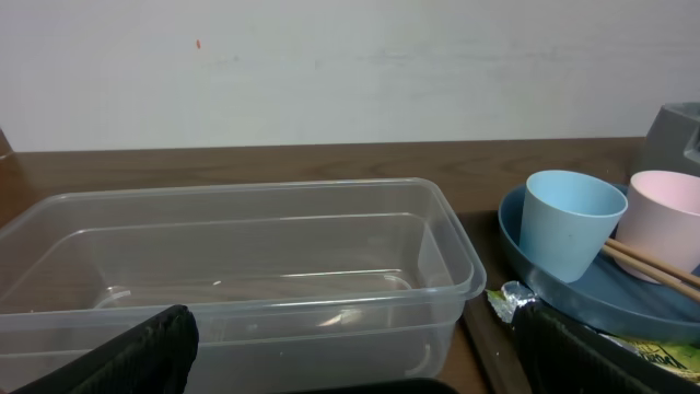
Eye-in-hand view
depth from camera for pixel (633, 200)
(in inches) Reply in plain English.
Depth: 11.9 inches.
Which one's further back, pixel (317, 91) or pixel (86, 359)? Reply in plain English.
Pixel (317, 91) is deeper.
Tell me which of pixel (143, 317) and pixel (408, 346) is more distant from the lens. Reply in plain English.
Pixel (408, 346) is deeper.
What is the Euclidean distance between pixel (196, 122) and pixel (86, 359), in inches? Reply in plain English.
roughly 22.9 inches
From the camera, how far is pixel (168, 243), in inches? Reply in plain English.
12.2 inches.
Range to pixel (196, 122), in inches? Reply in plain English.
The depth is 23.0 inches.
